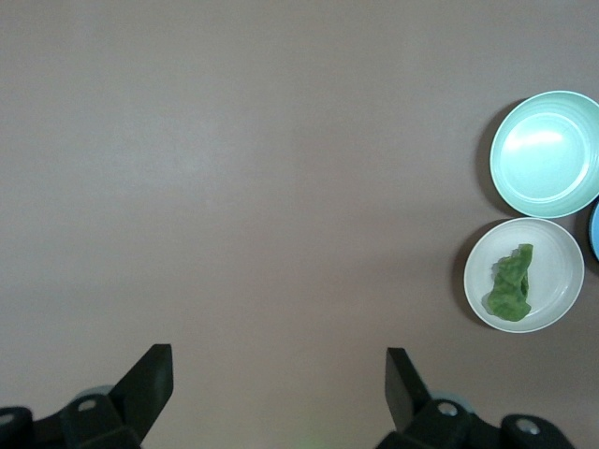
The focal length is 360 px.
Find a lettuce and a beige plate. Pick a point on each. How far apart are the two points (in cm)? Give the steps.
Lettuce: at (510, 286), depth ~ 59.0 cm
Beige plate: at (558, 270), depth ~ 60.9 cm
Gap across the image ~ 9.6 cm
Depth gap = 60.9 - 59.0 = 1.9 cm
Distance = sqrt(gap across the image**2 + depth gap**2) = sqrt(9.6**2 + 1.9**2) = 9.8 cm
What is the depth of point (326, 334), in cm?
63.9
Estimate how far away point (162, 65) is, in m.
0.58
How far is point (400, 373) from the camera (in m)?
0.13
